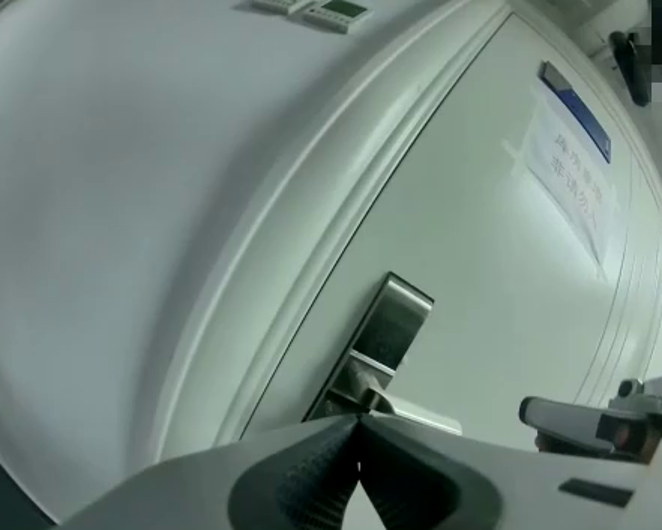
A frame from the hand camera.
distance camera the lock plate at (388, 326)
(Unit: centimetres)
=> 25.0
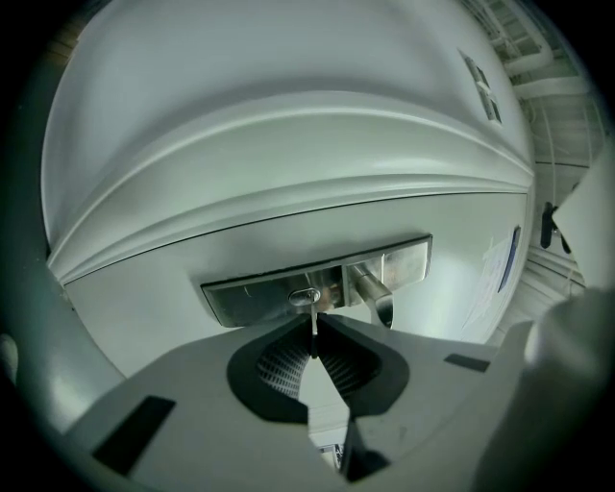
distance camera the keyhole at (305, 297)
(Unit: centimetres)
=> 17.2
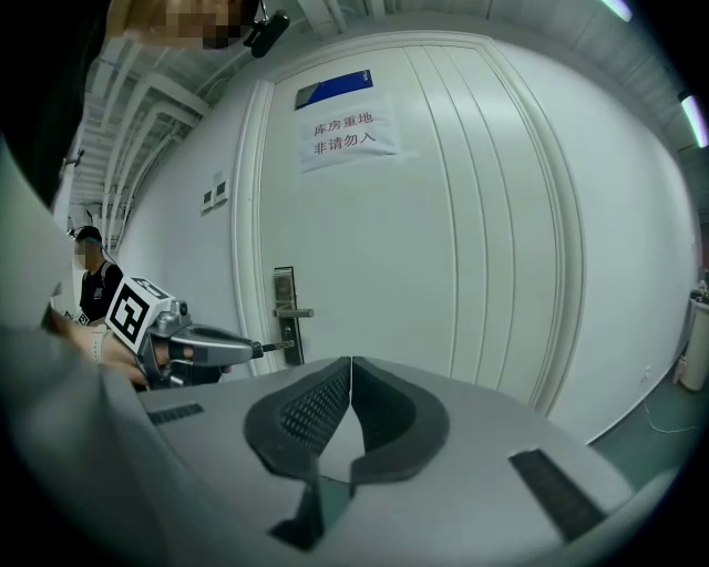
distance camera the surface at (489, 220)
(Unit: centimetres)
=> 33.5
